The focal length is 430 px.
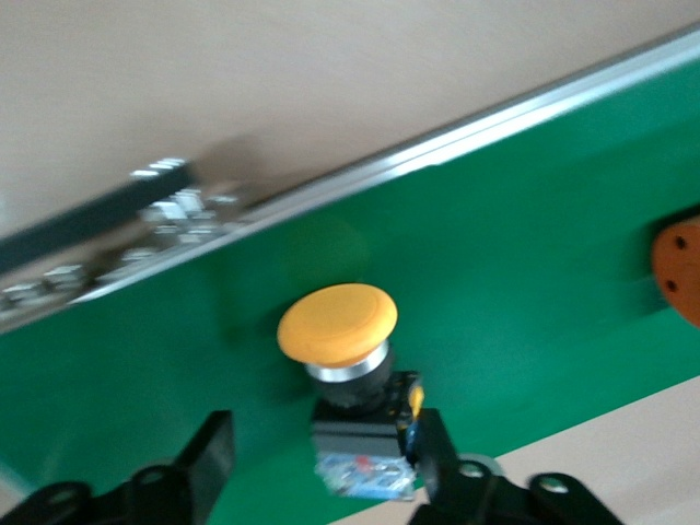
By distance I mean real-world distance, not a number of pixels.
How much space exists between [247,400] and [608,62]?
228mm

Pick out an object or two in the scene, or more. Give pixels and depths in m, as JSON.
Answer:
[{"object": "belt button", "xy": [337, 327], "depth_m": 0.139}]

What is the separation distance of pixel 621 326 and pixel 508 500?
109 millimetres

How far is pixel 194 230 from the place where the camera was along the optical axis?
0.536 feet

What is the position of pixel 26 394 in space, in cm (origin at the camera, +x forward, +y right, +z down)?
(15.3, -11.9, 4.6)

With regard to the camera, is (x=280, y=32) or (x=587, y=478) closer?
(x=280, y=32)

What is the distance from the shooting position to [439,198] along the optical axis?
0.144m

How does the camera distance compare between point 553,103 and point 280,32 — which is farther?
point 280,32

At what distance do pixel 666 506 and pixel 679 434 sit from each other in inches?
3.54

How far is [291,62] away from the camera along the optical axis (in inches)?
7.26

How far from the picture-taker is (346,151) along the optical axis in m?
0.204

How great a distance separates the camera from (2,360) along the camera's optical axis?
146mm

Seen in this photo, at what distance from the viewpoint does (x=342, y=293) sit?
0.488 ft

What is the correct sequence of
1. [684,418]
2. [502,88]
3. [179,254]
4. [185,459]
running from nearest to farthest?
1. [185,459]
2. [179,254]
3. [502,88]
4. [684,418]

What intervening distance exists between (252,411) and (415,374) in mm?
67

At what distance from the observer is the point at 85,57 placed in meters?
0.172

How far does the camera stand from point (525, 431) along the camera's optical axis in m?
0.196

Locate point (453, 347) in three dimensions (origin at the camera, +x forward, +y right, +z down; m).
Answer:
(0.170, 0.040, 0.032)
